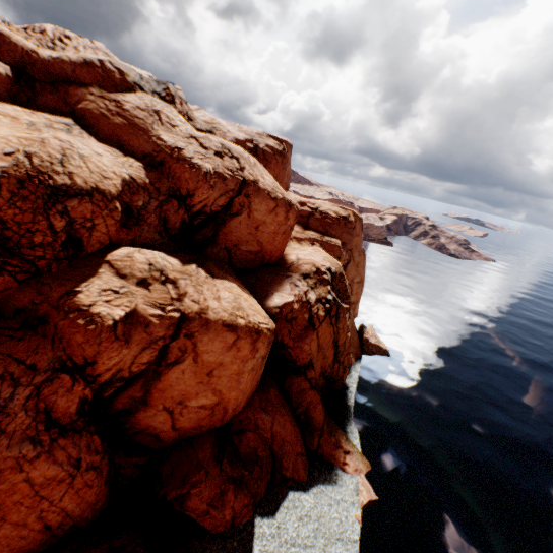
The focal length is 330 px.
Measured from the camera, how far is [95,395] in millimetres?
20240

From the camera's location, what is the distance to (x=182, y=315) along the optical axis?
22.7 metres

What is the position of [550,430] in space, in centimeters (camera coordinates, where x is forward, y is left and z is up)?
(4463, -3607, -2017)

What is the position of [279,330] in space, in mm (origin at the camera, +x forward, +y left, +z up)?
(31096, -204, -5068)

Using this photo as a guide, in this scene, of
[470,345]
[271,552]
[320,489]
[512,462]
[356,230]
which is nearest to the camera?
[271,552]

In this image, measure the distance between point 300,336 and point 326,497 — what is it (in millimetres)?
13353

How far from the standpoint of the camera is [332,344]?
1460 inches

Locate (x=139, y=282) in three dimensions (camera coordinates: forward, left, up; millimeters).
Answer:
(22253, 9421, -337)

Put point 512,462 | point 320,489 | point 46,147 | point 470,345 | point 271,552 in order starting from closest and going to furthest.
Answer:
point 46,147, point 271,552, point 320,489, point 512,462, point 470,345

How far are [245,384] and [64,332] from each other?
13.5 meters

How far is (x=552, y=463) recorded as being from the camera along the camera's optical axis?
129 ft

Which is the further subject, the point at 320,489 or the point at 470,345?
the point at 470,345

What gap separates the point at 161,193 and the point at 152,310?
455 inches

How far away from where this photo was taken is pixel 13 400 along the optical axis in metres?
17.3

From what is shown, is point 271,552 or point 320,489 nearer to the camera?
point 271,552

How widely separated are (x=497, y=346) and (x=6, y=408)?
74.8 m

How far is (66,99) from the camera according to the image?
2659cm

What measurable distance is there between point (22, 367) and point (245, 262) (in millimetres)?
21670

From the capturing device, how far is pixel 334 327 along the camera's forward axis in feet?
120

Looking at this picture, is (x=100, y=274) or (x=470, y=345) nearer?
(x=100, y=274)

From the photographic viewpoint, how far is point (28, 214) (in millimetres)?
18199

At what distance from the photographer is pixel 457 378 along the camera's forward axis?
168 feet

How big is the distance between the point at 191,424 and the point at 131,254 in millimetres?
13697
